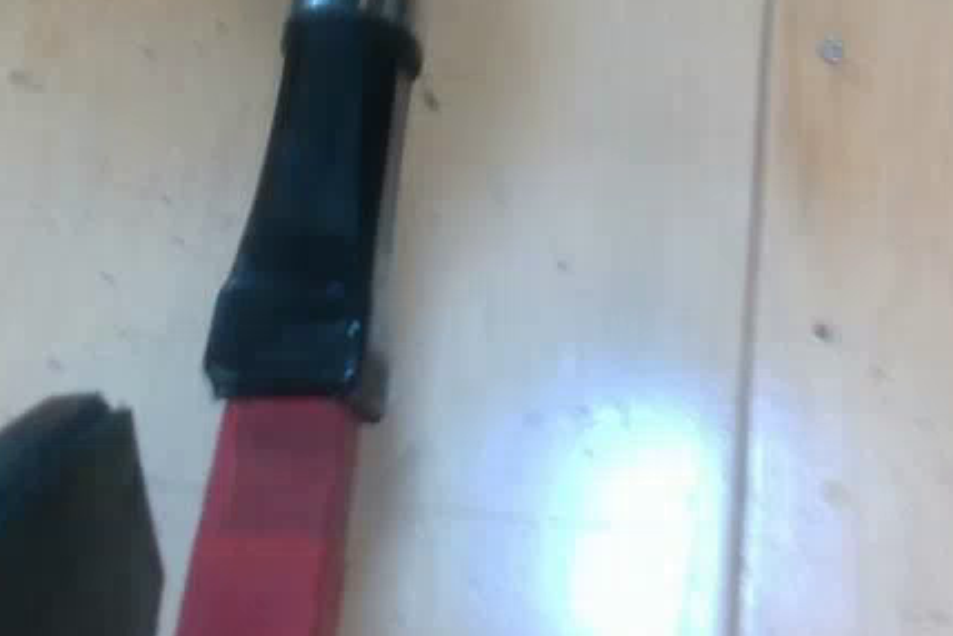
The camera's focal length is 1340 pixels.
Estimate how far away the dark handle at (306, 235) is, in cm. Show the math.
True size ≈ 7.3 cm
Edges: (278, 395), (347, 14)
Size in pixels = √((347 - 278)² + (395 - 14)²) = 387 px
Depth = focal length · true size / size in pixels = 1340 · 7.3 / 387 = 25.3 cm
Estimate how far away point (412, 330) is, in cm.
31.2
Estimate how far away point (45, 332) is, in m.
0.312
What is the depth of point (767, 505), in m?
0.297
